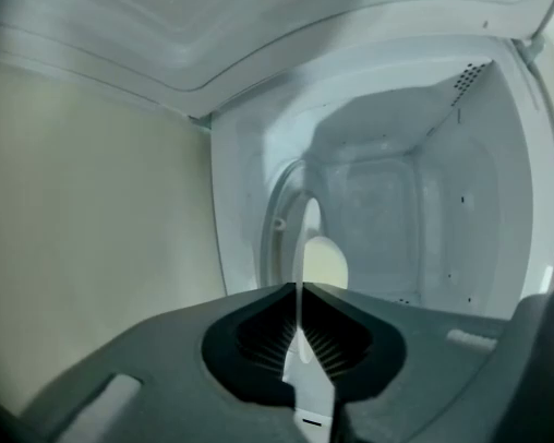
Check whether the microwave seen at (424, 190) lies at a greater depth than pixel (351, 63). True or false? true
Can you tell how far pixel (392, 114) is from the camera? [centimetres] It's roughly 12.8 centimetres from the lens.
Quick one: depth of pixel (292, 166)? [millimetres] 176 millimetres.
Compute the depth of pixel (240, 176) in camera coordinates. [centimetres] 11.4 centimetres, roughly.
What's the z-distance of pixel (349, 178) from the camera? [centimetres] 30.2 centimetres or so.
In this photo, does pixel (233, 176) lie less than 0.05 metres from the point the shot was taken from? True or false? false
